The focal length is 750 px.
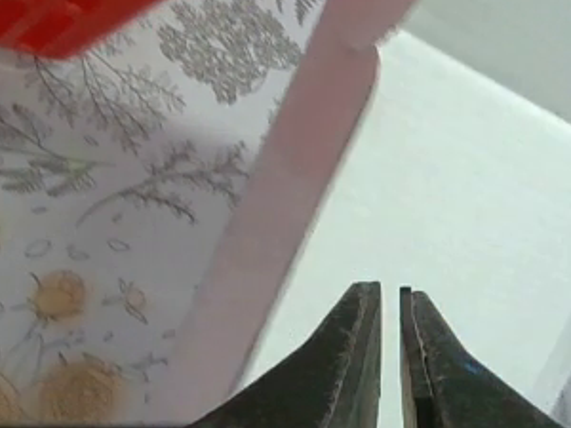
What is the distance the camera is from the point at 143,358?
31.5 cm

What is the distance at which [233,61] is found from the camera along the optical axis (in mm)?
366

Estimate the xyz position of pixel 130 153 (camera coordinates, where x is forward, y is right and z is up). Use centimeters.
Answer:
(33.1, -6.5, 2.6)

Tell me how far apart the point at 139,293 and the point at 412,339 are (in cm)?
22.1

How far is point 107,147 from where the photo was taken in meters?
0.326

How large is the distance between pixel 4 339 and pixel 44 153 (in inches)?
2.92

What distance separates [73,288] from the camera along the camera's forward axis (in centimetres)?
30.8

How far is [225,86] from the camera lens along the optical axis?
1.185ft

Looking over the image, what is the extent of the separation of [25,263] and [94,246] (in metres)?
0.027

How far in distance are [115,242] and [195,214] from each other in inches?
1.49

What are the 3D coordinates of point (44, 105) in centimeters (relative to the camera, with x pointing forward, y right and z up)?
(31.7, -9.5, 4.4)

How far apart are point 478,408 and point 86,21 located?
0.224m

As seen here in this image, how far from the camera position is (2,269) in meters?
0.296

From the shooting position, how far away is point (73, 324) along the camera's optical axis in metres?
0.305

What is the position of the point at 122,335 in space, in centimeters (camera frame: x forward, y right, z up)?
(31.3, -6.4, -4.9)

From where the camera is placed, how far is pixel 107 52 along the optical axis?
0.335 meters

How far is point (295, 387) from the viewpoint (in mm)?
93
